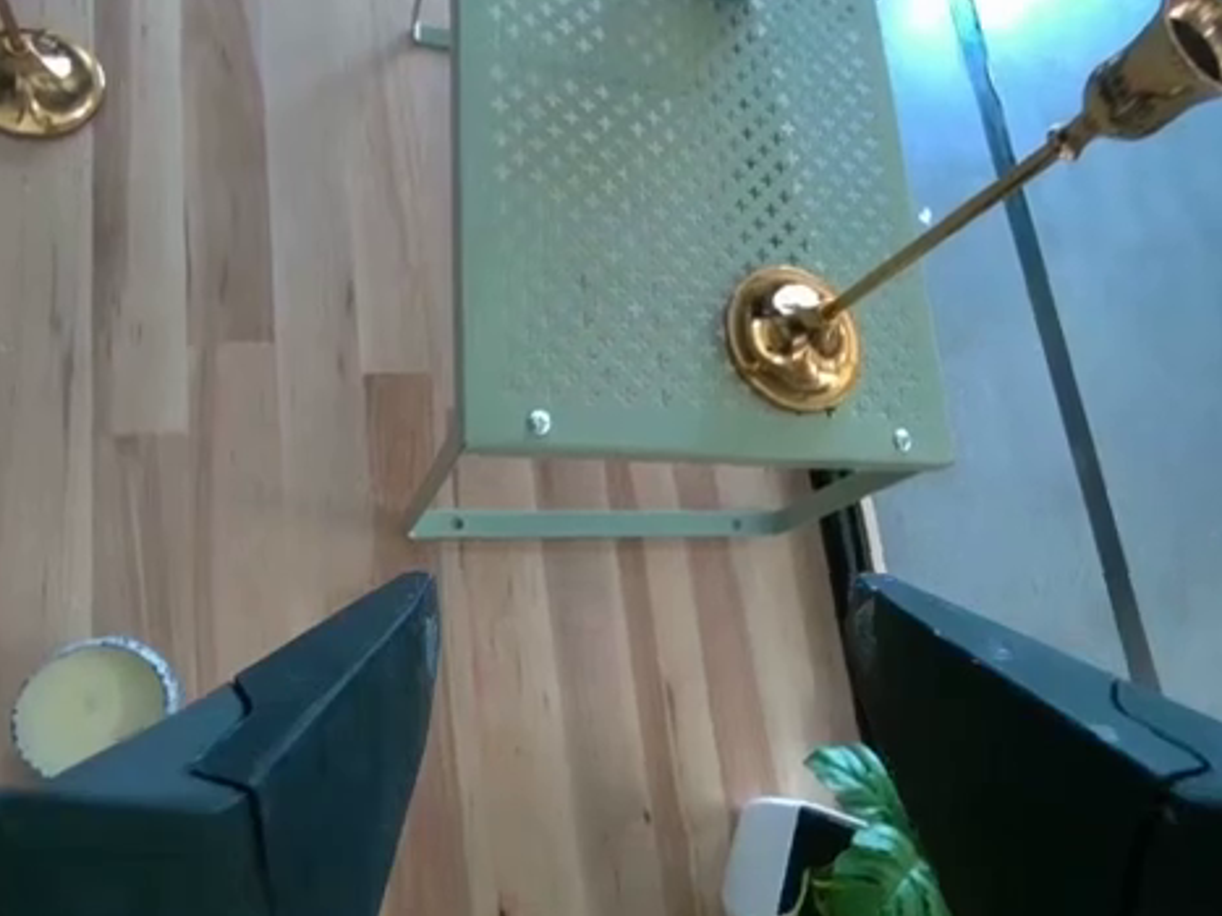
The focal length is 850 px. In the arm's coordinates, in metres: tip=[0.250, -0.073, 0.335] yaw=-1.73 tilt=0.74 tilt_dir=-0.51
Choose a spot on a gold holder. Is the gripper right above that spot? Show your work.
Gold holder: at (1186, 64)
Going straight down, the gripper lands at: (392, 705)
Offset right in the picture ≈ 0.143 m
Offset up in the picture ≈ 0.137 m
Picture right, in the arm's axes = (cos(yaw), sin(yaw)) = (cos(-1.73), sin(-1.73)) = (-0.159, -0.987)
Picture up, in the arm's axes = (-sin(yaw), cos(yaw)) = (0.987, -0.159)
Move = offset right × picture right + offset up × picture up = 0.143 × (-0.159, -0.987) + 0.137 × (0.987, -0.159) = (0.112, -0.163) m
Goal = tip + move = (0.250, -0.073) + (0.112, -0.163) = (0.362, -0.236) m
Distance to move = √(0.112² + (-0.163)²) = 0.198 m
Lined up (within 0.02 m)? 0.198 ≥ 0.02, so no
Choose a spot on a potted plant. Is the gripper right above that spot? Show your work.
Potted plant: at (786, 867)
Going straight down, the gripper lands at: (392, 705)
Offset right in the picture ≈ 0.184 m
Offset up in the picture ≈ -0.073 m
Picture right, in the arm's axes = (cos(yaw), sin(yaw)) = (cos(-1.73), sin(-1.73)) = (-0.159, -0.987)
Picture up, in the arm's axes = (-sin(yaw), cos(yaw)) = (0.987, -0.159)
Move = offset right × picture right + offset up × picture up = 0.184 × (-0.159, -0.987) + (-0.073) × (0.987, -0.159) = (-0.101, -0.170) m
Goal = tip + move = (0.250, -0.073) + (-0.101, -0.170) = (0.149, -0.243) m
Distance to move = √((-0.101)² + (-0.170)²) = 0.198 m
Lined up (within 0.02 m)? 0.198 ≥ 0.02, so no
